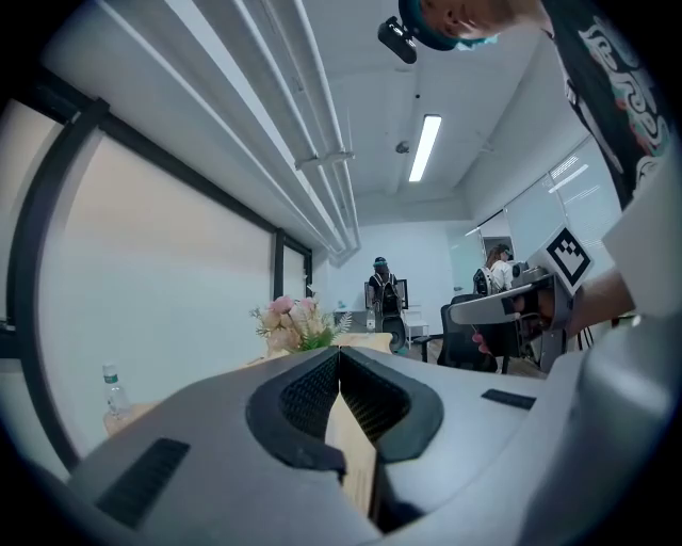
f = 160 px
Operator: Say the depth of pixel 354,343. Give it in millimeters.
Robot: 1054mm
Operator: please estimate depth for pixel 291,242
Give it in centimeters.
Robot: 191.8cm
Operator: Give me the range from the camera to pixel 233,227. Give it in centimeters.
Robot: 110.6cm
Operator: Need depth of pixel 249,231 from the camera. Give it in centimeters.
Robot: 129.7cm
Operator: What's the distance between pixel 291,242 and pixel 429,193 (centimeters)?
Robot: 349.3cm
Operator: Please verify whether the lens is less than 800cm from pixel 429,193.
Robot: Yep
